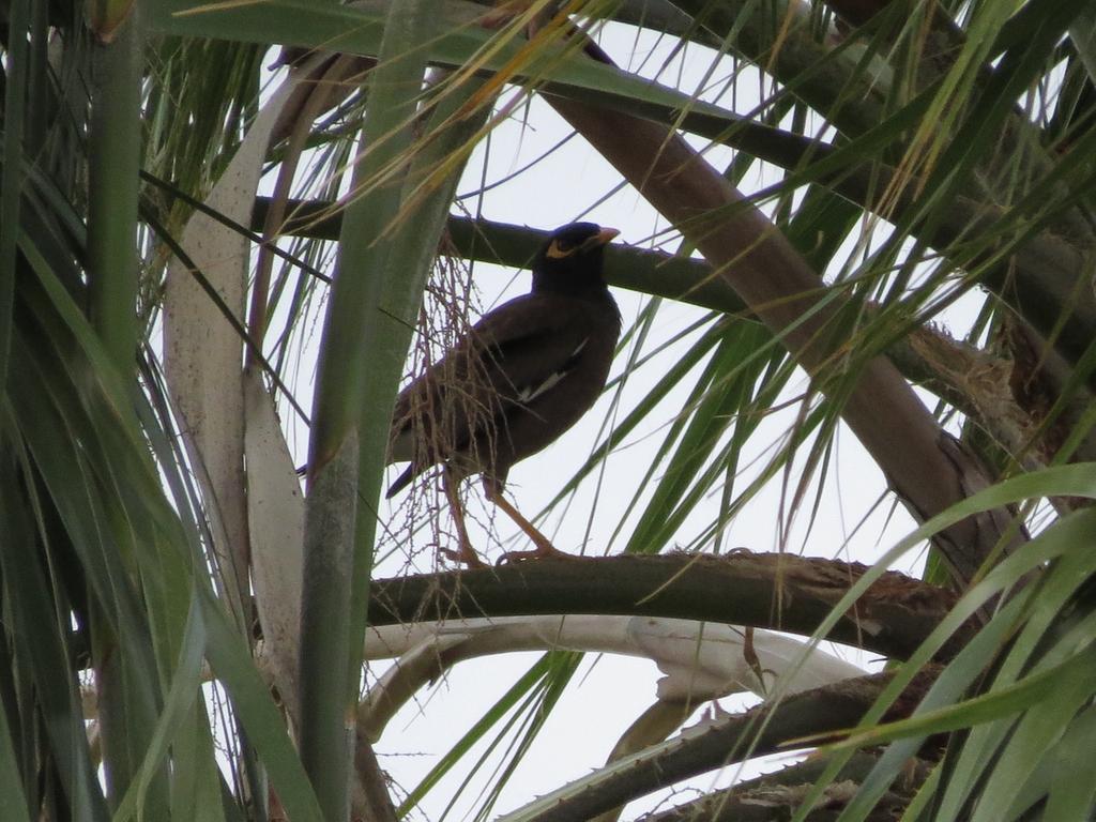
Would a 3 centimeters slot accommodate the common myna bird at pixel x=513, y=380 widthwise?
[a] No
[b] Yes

a

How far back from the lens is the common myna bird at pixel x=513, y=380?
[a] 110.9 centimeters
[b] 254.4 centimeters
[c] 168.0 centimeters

a

